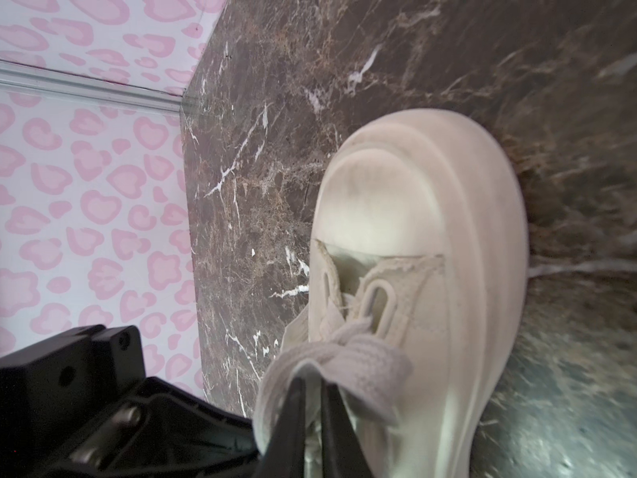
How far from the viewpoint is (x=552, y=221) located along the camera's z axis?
0.099 metres

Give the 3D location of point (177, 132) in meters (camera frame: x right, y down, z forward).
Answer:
(-0.358, -0.252, 0.668)

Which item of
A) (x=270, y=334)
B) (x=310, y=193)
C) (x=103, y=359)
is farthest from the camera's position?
(x=270, y=334)

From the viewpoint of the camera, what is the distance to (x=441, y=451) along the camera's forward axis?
95 millimetres

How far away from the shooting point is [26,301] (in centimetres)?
52.1

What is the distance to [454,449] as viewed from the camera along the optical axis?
9.7 cm

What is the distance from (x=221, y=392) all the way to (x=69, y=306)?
38.0cm

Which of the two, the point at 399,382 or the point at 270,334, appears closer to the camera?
the point at 399,382

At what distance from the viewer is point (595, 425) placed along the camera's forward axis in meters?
0.094

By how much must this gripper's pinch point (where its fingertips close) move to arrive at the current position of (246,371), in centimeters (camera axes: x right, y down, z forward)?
(-10.0, 12.6, 28.6)

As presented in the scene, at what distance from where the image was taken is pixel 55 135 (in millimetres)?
537

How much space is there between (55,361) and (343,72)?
0.660ft

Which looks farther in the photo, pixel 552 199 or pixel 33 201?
pixel 33 201

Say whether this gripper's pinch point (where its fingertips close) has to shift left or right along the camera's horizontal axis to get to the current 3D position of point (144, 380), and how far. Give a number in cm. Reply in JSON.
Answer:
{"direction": "left", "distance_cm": 8.1}

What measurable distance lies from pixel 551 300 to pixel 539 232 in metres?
0.024

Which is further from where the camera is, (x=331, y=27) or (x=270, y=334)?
(x=270, y=334)

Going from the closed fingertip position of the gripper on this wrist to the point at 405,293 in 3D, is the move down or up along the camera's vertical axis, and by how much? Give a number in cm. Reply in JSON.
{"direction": "up", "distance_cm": 3.3}

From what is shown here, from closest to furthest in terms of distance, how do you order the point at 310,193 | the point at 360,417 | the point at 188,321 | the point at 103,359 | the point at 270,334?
the point at 360,417, the point at 103,359, the point at 310,193, the point at 270,334, the point at 188,321

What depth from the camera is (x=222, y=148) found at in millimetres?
383

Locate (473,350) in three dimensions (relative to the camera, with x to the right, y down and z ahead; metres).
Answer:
(0.051, 0.035, 0.090)

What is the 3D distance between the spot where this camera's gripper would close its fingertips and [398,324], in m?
0.039

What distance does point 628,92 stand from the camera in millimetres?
82

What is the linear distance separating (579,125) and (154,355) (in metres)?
0.815

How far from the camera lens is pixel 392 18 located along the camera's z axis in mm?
144

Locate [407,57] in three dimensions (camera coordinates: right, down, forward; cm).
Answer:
(4.5, -8.7, 13.9)

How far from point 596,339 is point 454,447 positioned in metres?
0.059

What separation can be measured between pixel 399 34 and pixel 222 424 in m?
0.194
